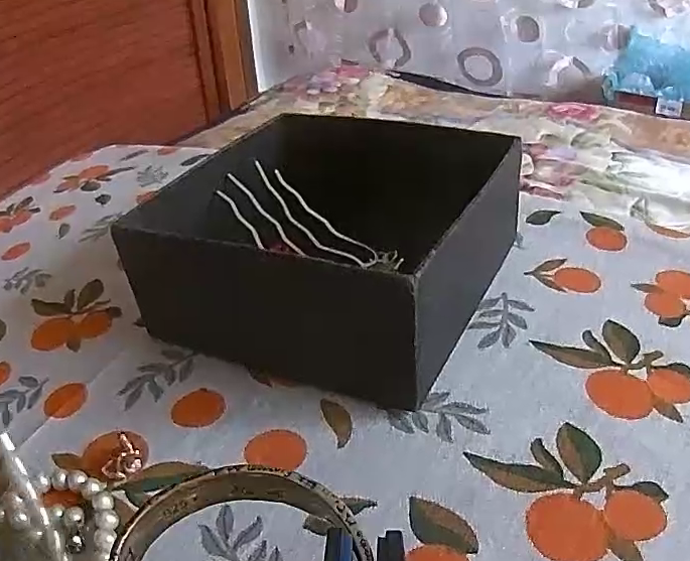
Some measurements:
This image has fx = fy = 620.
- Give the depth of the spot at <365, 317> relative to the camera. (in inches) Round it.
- About 8 inches.
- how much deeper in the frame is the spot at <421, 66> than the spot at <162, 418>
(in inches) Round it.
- About 75 inches.
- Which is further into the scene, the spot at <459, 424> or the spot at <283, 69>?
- The spot at <283, 69>.
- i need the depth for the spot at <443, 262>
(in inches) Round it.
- About 8 inches.
